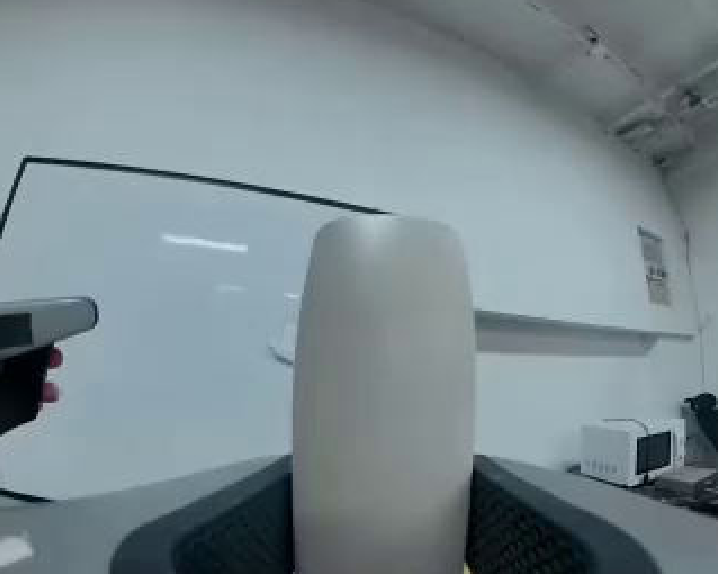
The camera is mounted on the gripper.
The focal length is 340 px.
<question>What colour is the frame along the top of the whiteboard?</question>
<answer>Black.</answer>
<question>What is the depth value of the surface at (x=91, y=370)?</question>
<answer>roughly 28.2 inches</answer>
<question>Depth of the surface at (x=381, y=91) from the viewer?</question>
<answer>roughly 57.2 inches</answer>
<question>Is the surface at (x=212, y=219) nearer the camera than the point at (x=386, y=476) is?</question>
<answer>no</answer>
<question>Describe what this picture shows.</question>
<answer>A pale, smooth, rounded object stands upright between dark gripper jaws, with a whiteboard on a white wall behind it, part of a hand holding a device at the left, and a microwave at the right.</answer>
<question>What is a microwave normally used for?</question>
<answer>It is used for heating food and drinks.</answer>
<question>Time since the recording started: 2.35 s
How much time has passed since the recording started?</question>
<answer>2.35 seconds have passed since the recording started.</answer>
